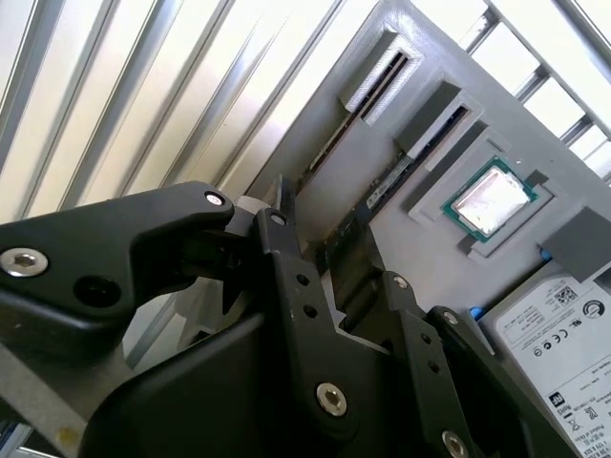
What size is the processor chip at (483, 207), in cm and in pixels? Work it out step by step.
Actual size: about 3.6 cm
Edge pixels: (463, 227), (515, 177)
Size in the image = sqrt((515 - 463)^2 + (227 - 177)^2) = 72 px
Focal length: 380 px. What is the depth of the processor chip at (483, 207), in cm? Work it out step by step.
Depth = focal length * actual size / size in the image = 380 * 3.6 / 72 = 19.0 cm
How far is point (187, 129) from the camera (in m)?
0.189
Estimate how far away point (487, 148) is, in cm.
18.5
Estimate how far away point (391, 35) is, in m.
0.154
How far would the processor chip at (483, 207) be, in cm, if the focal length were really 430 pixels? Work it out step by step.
Depth = focal length * actual size / size in the image = 430 * 3.6 / 72 = 21.5 cm
